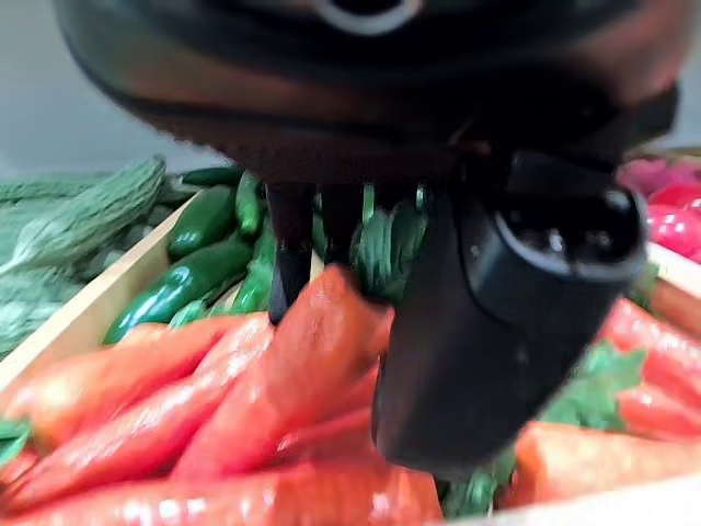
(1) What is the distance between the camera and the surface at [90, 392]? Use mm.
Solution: I'd estimate 146 mm.
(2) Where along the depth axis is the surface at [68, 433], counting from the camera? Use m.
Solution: The depth is 0.13 m.
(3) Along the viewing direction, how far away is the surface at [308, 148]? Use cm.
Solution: Looks like 6 cm.
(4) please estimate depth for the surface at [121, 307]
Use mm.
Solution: The surface at [121, 307] sits about 246 mm away.
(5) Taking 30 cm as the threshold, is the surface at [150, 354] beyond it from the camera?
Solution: No
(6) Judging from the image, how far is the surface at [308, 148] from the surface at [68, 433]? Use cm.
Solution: Looks like 16 cm.
